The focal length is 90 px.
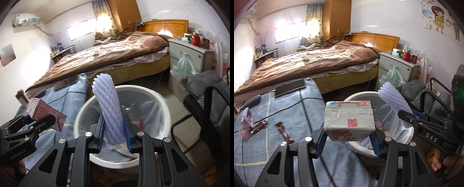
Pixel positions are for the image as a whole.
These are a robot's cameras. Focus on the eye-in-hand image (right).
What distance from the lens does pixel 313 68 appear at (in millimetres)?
685

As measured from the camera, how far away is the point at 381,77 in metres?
0.939

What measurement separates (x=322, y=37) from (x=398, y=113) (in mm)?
2842

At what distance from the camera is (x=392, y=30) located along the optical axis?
92.7cm

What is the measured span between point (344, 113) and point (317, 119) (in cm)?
15.9

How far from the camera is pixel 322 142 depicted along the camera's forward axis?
0.082m

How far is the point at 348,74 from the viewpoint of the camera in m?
0.813

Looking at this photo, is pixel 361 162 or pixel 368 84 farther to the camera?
pixel 368 84

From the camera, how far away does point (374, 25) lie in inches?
45.37

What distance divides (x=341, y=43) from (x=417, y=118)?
190.1 centimetres

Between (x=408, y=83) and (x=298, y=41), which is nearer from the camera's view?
(x=408, y=83)

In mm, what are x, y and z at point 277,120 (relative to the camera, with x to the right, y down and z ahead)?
(-221, 66, 210)

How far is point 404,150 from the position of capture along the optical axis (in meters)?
0.060

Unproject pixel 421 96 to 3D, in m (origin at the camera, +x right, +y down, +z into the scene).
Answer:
(0.342, -0.013, 0.309)

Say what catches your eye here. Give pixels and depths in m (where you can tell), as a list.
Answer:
- milk carton [349,119]: 0.086 m
- phone [290,89]: 0.330 m
- white trash bin [360,95]: 0.322 m
- blue-clothed table [291,109]: 0.248 m
- foam net sleeve [393,98]

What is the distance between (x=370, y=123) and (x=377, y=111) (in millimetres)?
245

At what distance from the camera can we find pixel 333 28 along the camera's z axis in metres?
1.588
